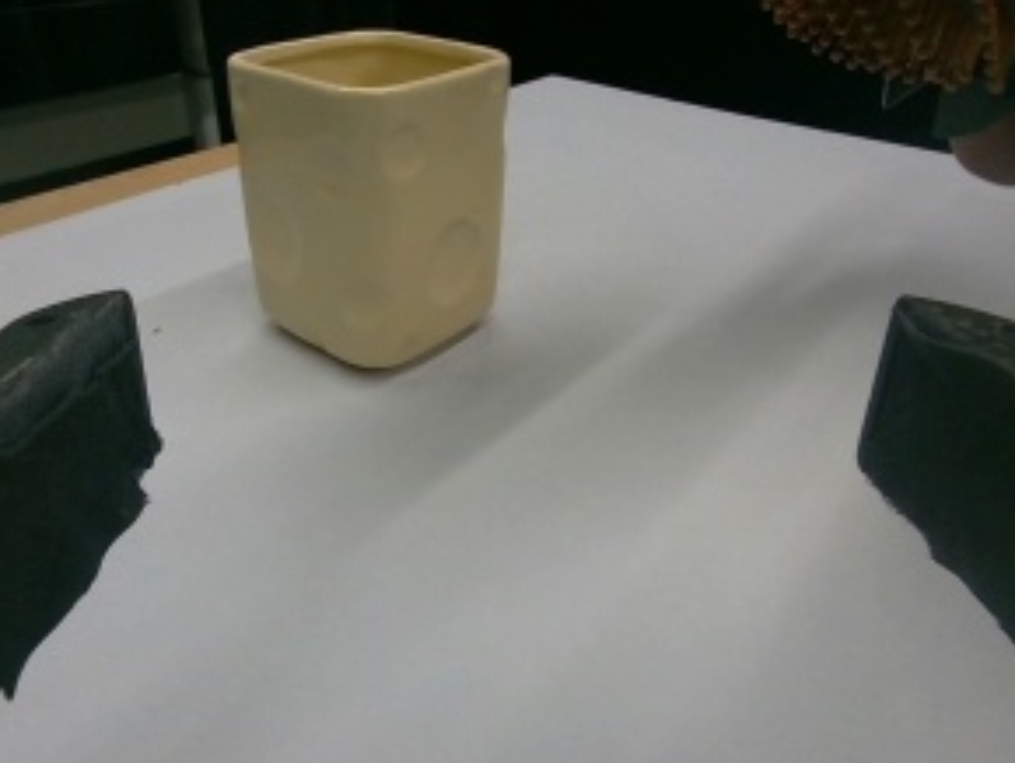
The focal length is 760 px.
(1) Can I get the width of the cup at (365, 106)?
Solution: 96 mm.
